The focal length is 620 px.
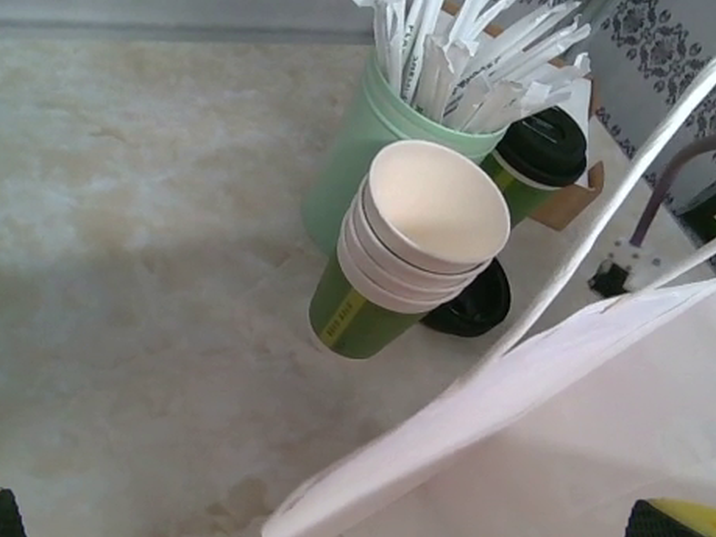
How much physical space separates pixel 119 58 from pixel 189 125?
0.093 m

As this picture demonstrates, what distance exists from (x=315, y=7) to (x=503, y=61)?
314 millimetres

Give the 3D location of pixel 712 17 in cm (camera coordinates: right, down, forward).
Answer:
(41.2, -29.1, 75.3)

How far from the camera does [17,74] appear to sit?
19.20 inches

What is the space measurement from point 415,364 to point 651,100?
1.855 ft

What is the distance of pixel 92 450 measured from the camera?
0.350 metres

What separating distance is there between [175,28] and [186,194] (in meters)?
0.217

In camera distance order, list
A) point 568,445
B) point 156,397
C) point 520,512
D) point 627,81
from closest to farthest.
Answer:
point 568,445, point 520,512, point 156,397, point 627,81

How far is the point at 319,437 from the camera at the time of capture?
411mm

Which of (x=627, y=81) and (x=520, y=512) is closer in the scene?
(x=520, y=512)

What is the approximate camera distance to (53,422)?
1.150 ft

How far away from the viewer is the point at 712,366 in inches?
9.78

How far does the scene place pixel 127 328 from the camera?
402 millimetres

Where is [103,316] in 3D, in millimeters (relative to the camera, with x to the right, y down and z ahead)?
(-171, 32, 400)

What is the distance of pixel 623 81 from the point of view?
855 millimetres

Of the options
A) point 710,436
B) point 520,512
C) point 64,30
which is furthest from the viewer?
point 64,30

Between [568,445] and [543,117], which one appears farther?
[543,117]

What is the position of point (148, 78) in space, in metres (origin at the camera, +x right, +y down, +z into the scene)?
(-0.186, -0.168, 0.541)

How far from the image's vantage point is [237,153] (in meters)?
0.531

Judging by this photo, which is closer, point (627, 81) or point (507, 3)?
point (507, 3)

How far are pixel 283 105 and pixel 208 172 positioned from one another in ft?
0.403

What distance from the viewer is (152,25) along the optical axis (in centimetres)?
59.2

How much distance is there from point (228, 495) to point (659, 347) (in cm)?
25.3
